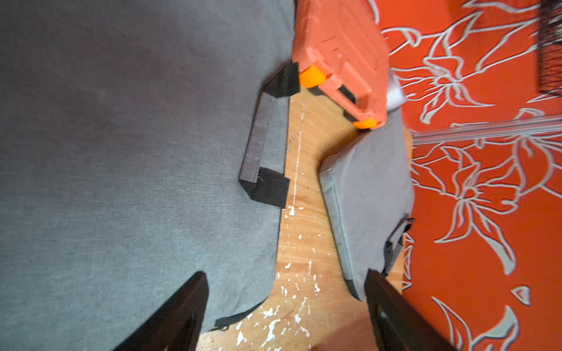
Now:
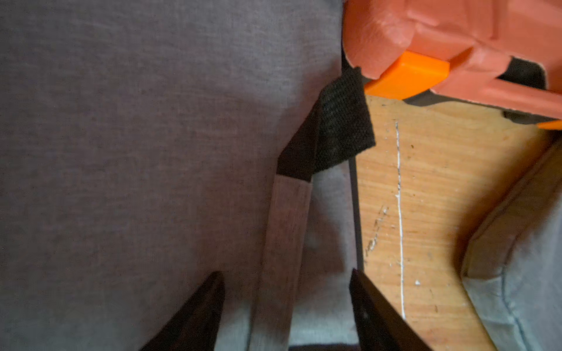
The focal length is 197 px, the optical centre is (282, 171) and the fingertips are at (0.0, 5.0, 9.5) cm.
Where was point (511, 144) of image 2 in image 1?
[344, 129]
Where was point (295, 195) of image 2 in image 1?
[269, 102]
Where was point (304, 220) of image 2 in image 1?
[270, 115]
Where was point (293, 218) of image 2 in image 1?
[268, 111]
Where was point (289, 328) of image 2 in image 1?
[259, 155]
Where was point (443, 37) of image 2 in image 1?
[324, 65]
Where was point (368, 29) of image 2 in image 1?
[301, 51]
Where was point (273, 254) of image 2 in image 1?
[258, 122]
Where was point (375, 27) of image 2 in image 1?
[304, 51]
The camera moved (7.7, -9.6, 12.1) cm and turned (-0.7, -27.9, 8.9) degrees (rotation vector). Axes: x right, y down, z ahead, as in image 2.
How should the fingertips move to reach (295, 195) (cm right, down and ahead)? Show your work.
In image 1: (269, 102)
Lens distortion: small, but non-square pixels can throw off triangulation
Depth by eye ≈ 9.6 cm
Right of the camera = (x − centre x) × depth ÷ focal length = (295 − 282) × 9.6 ÷ 197 = 0.6 cm
Down from the camera = (y − centre y) × depth ÷ focal length = (195 − 171) × 9.6 ÷ 197 = 1.2 cm
Offset = (right, down, depth) − fingertips = (0.6, 1.2, 9.6) − (0.0, 5.0, 9.5) = (0.6, -3.8, 0.1) cm
Between the fingers? no
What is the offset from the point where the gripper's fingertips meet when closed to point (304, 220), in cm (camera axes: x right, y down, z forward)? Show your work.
In image 1: (270, 115)
Lens distortion: small, but non-square pixels can throw off triangulation
Depth by eye ≈ 9.4 cm
Right of the camera ≈ 1.1 cm
Down from the camera ≈ 2.2 cm
Offset = (right, down, depth) − fingertips = (1.1, 2.2, 9.4) − (0.0, 5.0, 9.5) = (1.1, -2.8, -0.1) cm
Between the fingers? no
